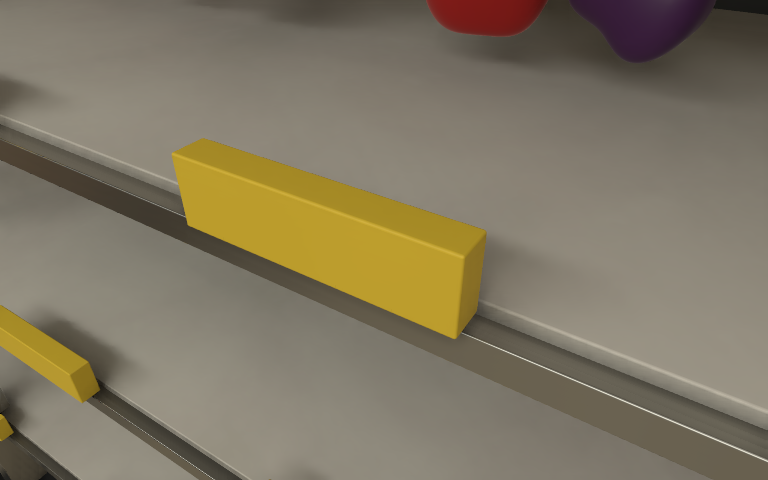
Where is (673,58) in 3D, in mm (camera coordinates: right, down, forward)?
(378, -237, 746)

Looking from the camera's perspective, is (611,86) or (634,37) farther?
(611,86)

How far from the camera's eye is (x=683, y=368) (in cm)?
31.0

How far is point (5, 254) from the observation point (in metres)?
1.096

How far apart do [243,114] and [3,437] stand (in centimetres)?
120.5

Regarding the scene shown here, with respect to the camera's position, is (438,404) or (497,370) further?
(438,404)

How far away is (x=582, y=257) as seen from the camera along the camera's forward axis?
39.2cm

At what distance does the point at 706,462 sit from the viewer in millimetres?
297

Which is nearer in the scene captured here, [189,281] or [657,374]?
[657,374]

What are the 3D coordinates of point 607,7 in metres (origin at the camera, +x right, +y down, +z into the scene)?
(0.211, -0.220, 0.541)

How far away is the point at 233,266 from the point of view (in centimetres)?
106.7

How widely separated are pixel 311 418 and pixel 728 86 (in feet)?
2.186

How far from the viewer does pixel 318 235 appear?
345 mm

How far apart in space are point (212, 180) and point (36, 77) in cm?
45.6

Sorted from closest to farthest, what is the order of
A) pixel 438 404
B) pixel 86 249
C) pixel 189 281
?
pixel 438 404, pixel 189 281, pixel 86 249

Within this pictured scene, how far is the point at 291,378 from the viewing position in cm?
84.6

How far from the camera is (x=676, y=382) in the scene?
30.7cm

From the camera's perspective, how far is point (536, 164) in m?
0.503

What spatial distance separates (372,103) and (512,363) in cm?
36.7

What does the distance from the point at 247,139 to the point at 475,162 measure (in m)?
0.215

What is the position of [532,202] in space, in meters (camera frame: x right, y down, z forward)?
(0.117, -0.030, 0.451)

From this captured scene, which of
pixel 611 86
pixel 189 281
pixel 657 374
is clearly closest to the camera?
pixel 657 374

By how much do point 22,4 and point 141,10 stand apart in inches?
8.67
